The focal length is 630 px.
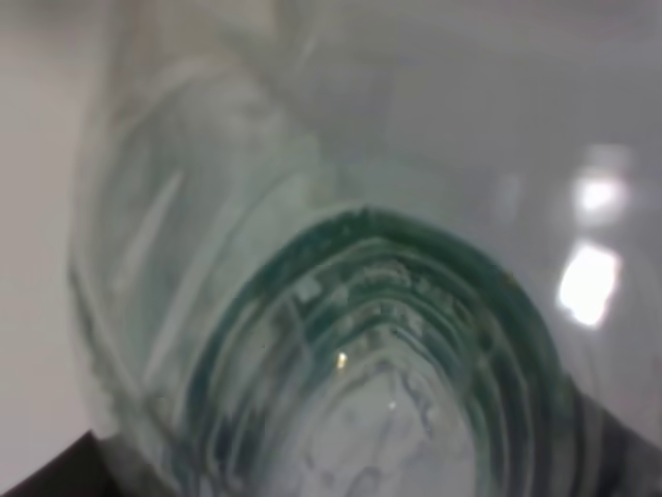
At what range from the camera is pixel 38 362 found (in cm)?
20.0

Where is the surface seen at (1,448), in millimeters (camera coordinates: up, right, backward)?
(-60, -101, -193)

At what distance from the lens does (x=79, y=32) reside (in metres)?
0.19

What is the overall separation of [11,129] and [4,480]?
0.11 meters

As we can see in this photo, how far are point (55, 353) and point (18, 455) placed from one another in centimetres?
3.2

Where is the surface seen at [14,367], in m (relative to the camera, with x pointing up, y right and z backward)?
(-0.036, -0.097, -0.194)

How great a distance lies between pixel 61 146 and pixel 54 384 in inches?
3.01

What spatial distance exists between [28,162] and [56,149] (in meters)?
0.01

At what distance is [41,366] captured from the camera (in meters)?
0.20

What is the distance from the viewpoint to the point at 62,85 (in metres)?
0.19

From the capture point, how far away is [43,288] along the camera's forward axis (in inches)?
7.77

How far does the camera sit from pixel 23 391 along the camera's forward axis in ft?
0.65

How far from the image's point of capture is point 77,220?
0.661 ft

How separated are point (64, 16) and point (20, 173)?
48mm

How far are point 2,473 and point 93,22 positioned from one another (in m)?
0.14

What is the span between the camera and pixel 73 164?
0.654 feet

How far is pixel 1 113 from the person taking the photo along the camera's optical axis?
175 millimetres

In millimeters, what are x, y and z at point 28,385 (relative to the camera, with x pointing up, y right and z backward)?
(-42, -95, -198)
